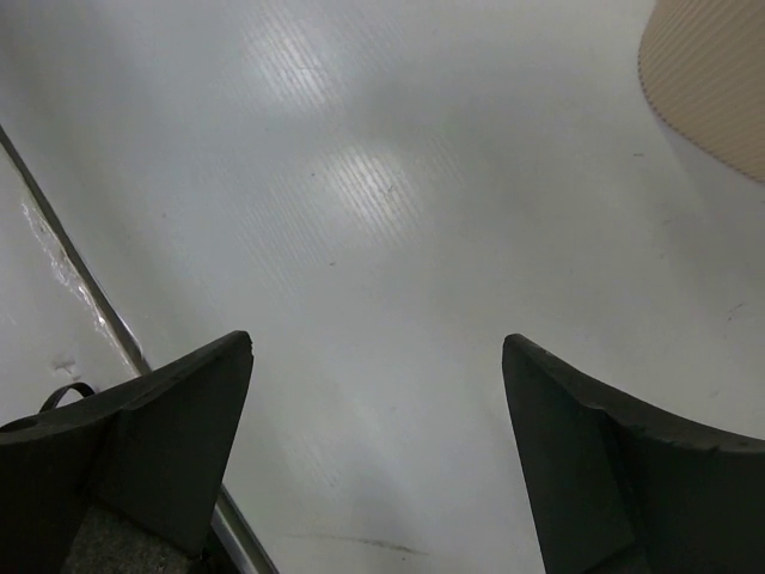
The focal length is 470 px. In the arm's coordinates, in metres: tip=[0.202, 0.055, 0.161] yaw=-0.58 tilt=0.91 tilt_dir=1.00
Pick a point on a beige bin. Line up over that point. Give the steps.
Beige bin: at (702, 47)
Going straight down, the gripper lands at: (386, 322)
Gap right in the picture ≈ 0.163 m
Gap up in the picture ≈ 0.145 m
Picture right, in the arm's axes = (cos(yaw), sin(yaw)) = (cos(-0.58), sin(-0.58)) = (0.836, -0.548)
Picture up, in the arm's axes = (-sin(yaw), cos(yaw)) = (0.548, 0.836)
Move = gap right × picture right + gap up × picture up = 0.163 × (0.836, -0.548) + 0.145 × (0.548, 0.836) = (0.216, 0.032) m
Goal = tip + move = (0.202, 0.055) + (0.216, 0.032) = (0.418, 0.087) m
Length of the move = √(0.216² + 0.032²) = 0.218 m
Lined up before moving (within 0.02 m)? 0.218 ≥ 0.02, so no
